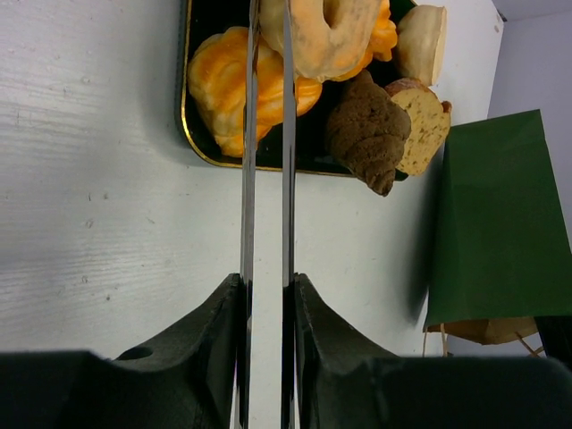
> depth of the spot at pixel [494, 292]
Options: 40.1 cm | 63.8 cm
40.1 cm
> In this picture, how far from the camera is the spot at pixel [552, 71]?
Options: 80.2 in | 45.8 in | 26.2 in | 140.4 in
26.2 in
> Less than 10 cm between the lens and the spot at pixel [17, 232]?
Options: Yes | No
No
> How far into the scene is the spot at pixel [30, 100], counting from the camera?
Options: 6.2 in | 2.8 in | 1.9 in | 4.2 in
6.2 in
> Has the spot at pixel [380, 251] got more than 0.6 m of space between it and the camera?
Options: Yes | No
No
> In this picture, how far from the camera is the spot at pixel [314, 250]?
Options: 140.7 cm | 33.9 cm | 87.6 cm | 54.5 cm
33.9 cm
